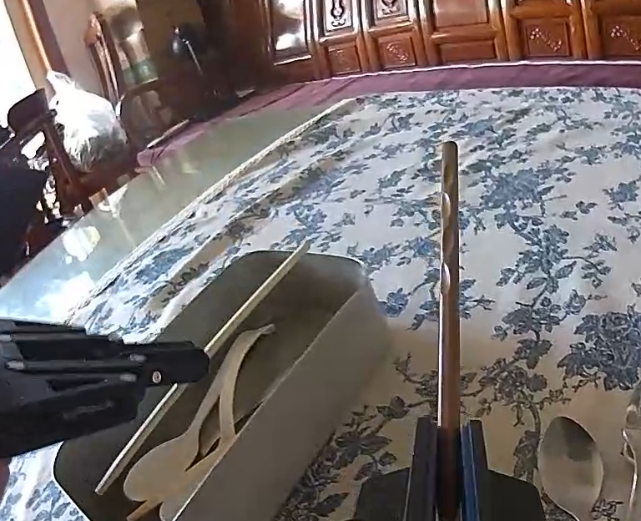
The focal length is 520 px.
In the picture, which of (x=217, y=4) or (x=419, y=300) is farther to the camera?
(x=217, y=4)

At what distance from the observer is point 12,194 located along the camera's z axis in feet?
0.526

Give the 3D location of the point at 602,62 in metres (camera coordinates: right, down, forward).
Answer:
(0.634, -0.493, 1.024)

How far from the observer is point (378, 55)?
61.53 inches

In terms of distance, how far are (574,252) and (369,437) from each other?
192 millimetres

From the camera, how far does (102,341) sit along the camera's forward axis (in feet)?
0.841

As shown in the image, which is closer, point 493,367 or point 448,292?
point 448,292

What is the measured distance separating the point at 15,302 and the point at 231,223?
0.429m

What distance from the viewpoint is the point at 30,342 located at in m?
0.224

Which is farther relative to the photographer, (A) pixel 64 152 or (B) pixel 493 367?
(A) pixel 64 152

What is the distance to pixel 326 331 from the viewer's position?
261 mm

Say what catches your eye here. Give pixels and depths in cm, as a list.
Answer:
- dark chopstick [449, 290]: 14.0 cm

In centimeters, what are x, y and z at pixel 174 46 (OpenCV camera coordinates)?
(-60.8, -83.2, 185.1)

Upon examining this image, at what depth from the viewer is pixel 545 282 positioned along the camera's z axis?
0.309m

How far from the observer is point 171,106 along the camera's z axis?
6.181ft

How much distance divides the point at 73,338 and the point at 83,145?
188.5 cm

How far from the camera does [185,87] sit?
1.911 m

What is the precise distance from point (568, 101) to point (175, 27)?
1.743 metres
